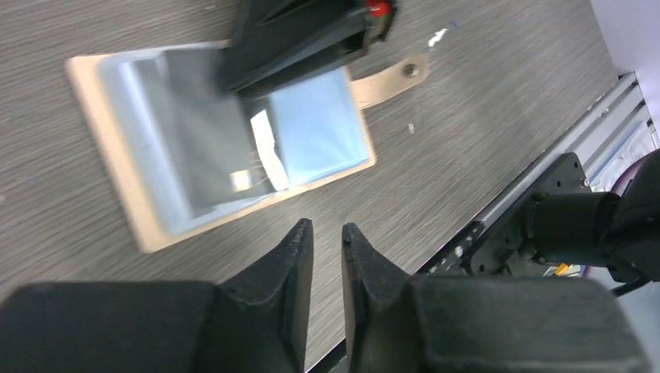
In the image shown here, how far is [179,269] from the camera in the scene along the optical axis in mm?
187

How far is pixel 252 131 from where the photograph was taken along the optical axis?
198 mm

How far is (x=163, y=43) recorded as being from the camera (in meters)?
0.19

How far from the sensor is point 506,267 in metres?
0.29

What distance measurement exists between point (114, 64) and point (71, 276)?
4.22 inches

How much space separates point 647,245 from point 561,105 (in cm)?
21.2

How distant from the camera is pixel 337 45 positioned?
19.9 cm

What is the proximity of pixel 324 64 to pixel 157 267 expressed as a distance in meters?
0.15

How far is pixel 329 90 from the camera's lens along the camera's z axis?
8.75 inches

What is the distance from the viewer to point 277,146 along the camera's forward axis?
20.5 cm

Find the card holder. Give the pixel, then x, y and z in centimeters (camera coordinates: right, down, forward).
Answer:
(127, 175), at (-10.1, -0.5, 16.9)

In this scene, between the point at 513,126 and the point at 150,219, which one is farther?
the point at 513,126

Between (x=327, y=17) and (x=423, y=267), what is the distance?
0.19m

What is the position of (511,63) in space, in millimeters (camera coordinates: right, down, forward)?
(181, -123, 338)

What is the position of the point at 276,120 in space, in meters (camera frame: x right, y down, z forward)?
(-0.032, -0.040, 0.206)

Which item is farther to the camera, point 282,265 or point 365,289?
point 282,265

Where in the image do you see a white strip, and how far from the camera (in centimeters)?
[265,152], 20.1 centimeters

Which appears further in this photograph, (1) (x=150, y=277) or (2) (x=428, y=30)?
(2) (x=428, y=30)

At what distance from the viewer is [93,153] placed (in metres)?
0.17
